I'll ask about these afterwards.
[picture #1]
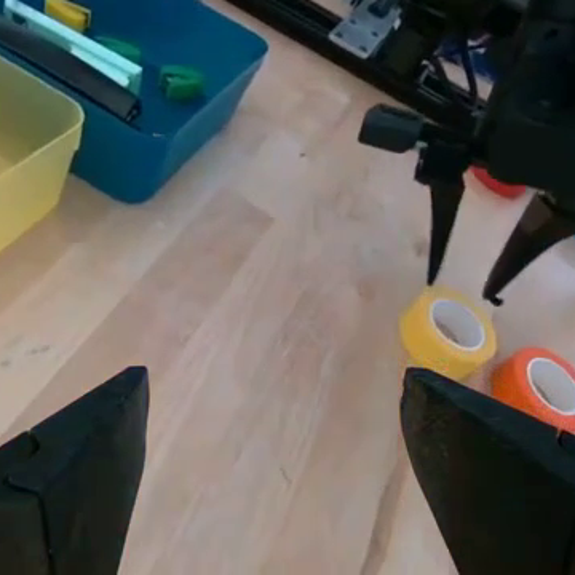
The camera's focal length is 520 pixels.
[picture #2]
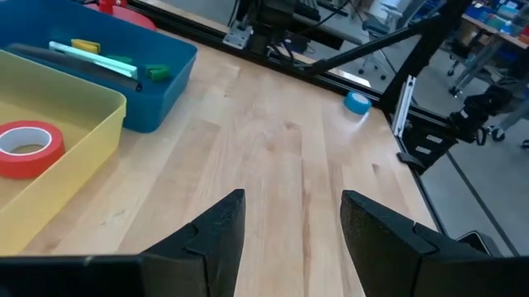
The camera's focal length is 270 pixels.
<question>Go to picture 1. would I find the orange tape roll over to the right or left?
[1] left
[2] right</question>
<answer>[2]</answer>
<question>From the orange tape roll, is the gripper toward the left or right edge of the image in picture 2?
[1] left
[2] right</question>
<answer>[2]</answer>
